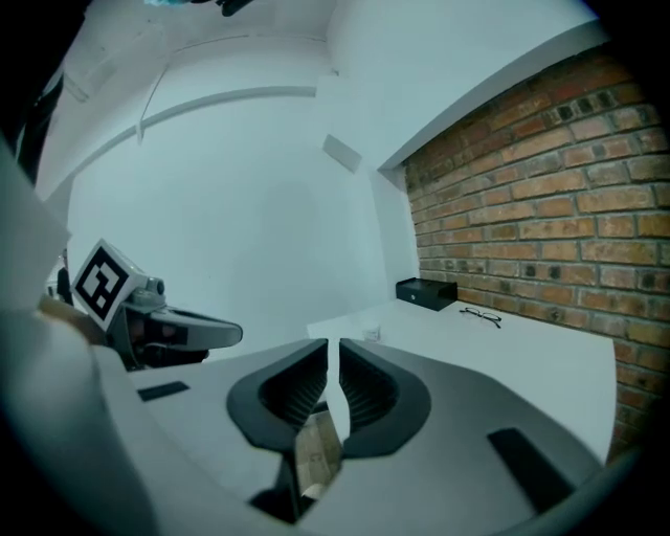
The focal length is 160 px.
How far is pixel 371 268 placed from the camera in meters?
0.863

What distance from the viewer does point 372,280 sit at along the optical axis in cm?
87.2

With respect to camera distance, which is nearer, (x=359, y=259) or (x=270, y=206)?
(x=270, y=206)

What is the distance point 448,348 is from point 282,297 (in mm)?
714

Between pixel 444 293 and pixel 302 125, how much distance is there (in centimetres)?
116.0

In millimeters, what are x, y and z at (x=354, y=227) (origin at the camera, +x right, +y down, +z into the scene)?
(108, -201, 858)

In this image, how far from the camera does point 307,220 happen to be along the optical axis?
2.598ft

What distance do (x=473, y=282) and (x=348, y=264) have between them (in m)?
0.590

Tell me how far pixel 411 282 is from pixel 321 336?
0.513 m

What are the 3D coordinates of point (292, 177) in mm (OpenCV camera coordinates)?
(-224, -460, 765)

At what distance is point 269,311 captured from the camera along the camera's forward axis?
75.4 cm

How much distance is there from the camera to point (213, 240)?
2.201 ft

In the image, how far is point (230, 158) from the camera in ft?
2.198

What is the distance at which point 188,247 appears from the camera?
2.085 feet

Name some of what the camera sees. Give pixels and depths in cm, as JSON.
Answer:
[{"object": "container", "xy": [372, 336], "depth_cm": 39.5}]

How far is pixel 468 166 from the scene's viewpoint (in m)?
0.418

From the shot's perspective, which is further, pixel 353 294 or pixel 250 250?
pixel 353 294
